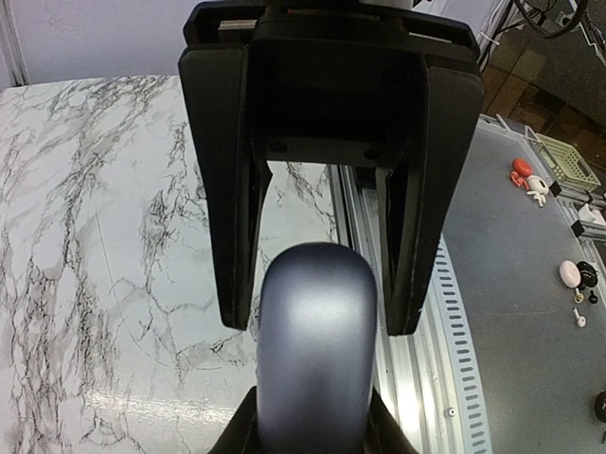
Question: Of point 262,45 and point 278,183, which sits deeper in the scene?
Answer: point 278,183

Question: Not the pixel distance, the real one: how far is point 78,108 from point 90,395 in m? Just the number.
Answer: 0.463

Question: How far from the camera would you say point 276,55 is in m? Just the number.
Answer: 0.084

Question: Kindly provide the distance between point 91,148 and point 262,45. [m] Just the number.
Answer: 0.425

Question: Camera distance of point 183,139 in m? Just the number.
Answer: 0.417

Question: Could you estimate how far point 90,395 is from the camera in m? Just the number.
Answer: 0.214

